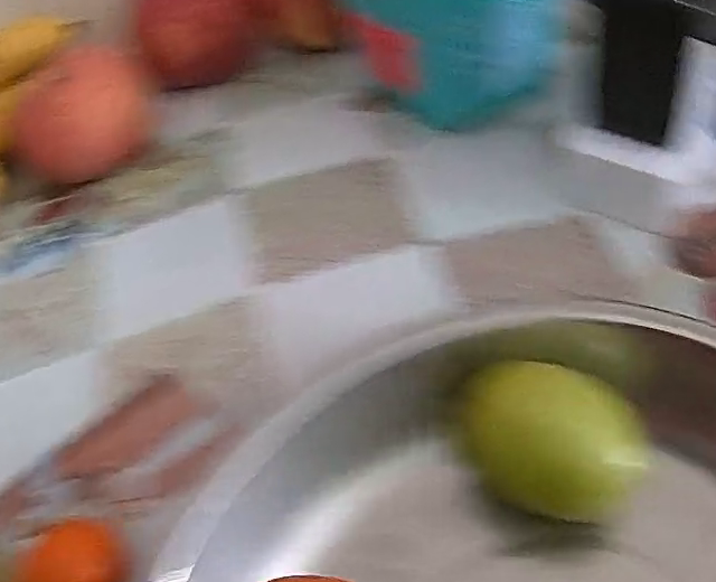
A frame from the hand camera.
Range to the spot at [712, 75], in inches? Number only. 10.6
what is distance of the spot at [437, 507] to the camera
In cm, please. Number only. 19.1
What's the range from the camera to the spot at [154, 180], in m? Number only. 0.317
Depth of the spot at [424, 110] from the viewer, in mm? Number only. 302
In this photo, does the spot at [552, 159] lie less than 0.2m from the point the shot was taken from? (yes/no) no
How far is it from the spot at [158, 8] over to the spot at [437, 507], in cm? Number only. 28.9
